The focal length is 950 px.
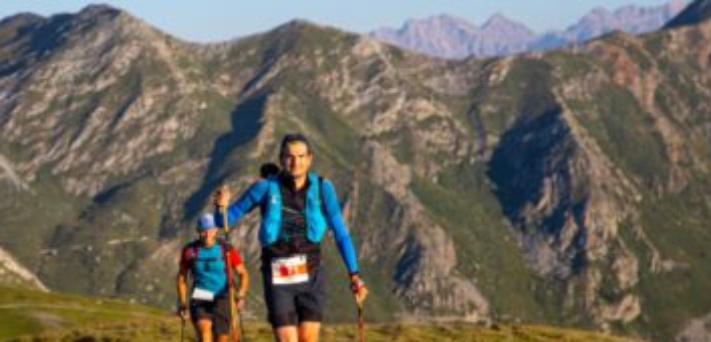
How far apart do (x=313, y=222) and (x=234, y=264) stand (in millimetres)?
5372

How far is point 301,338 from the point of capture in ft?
50.7

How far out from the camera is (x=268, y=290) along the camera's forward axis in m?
15.5

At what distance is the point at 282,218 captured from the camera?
15.3m

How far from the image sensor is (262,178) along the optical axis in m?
15.7

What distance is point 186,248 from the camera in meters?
21.0

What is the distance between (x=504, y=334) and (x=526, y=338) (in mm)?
2111

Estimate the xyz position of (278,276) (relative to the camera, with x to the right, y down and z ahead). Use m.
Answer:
(-1.23, 1.70, 15.15)

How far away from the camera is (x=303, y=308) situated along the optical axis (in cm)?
1539

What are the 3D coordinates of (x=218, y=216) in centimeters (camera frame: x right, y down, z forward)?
(-264, 88, 1819)

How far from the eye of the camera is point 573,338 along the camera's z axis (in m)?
74.6

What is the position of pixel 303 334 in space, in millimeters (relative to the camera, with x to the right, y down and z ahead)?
(-857, 2682, 15410)

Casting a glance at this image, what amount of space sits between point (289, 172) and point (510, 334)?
60.3 metres

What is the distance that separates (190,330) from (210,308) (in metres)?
46.6

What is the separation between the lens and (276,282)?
598 inches

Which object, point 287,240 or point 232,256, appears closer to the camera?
point 287,240

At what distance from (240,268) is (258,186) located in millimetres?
5588

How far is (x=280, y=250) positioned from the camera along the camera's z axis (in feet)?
50.1

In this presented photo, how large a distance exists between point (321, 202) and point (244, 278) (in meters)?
5.94
